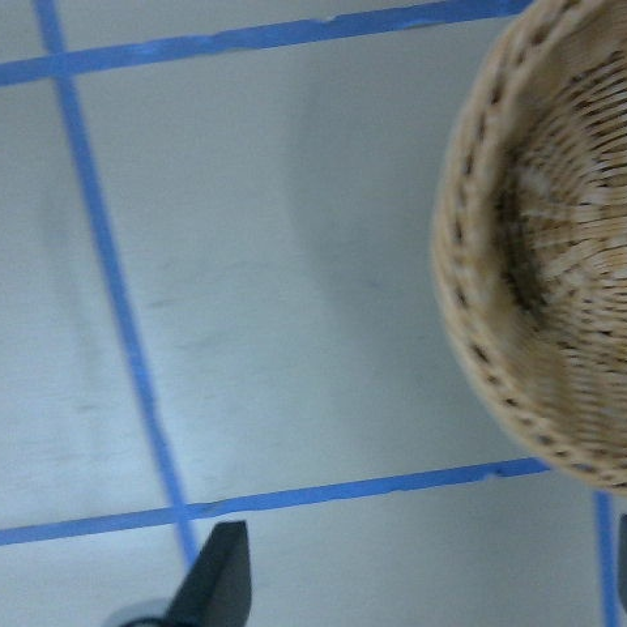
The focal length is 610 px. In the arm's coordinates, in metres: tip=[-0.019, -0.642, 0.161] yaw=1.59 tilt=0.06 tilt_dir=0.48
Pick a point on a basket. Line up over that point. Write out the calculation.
Basket: pixel (615, 120)
Going straight down, the gripper lands at: (400, 372)
Error right in the image: about 0.103 m
Error up in the image: about 0.124 m
Image right, in the arm's axes = (cos(yaw), sin(yaw)) = (cos(1.59), sin(1.59)) = (-0.019, 1.000)
Image up, in the arm's axes = (-sin(yaw), cos(yaw)) = (-1.000, -0.019)
Move = error right * image right + error up * image up = 0.103 * (-0.019, 1.000) + 0.124 * (-1.000, -0.019) = (-0.126, 0.101) m
New position = tip + move = (-0.019, -0.642) + (-0.126, 0.101) = (-0.145, -0.541) m
Distance to move = sqrt((-0.126)^2 + 0.101^2) = 0.161 m
Lined up before moving (within 0.02 m)? 0.161 >= 0.02, so no
